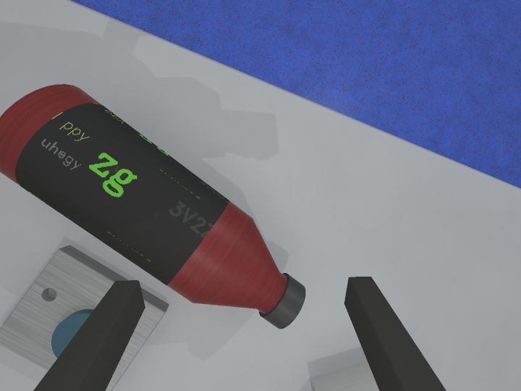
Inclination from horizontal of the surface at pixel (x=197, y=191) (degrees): 53
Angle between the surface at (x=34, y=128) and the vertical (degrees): 82
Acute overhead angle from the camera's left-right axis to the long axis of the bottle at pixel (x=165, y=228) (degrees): 37
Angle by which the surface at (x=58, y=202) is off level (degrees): 42
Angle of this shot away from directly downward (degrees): 8
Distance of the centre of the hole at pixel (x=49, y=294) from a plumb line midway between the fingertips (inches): 5
